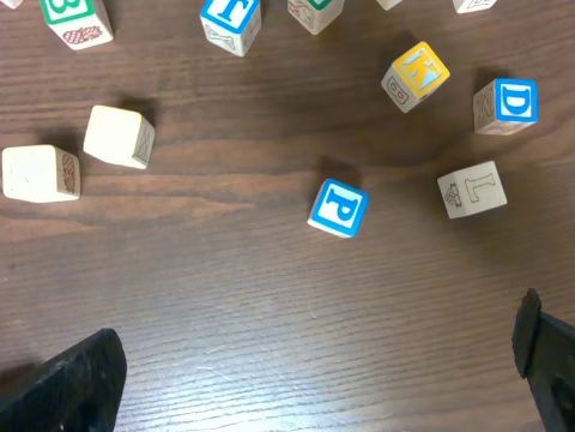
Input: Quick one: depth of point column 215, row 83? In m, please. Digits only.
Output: 0.281
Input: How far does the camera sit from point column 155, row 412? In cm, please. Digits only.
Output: 25.9
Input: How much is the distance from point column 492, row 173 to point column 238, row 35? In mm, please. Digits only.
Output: 190
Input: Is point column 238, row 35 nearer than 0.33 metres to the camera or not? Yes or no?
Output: Yes.
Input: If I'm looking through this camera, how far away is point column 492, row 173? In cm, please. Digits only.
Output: 25.0
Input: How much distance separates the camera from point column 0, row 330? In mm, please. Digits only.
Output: 261
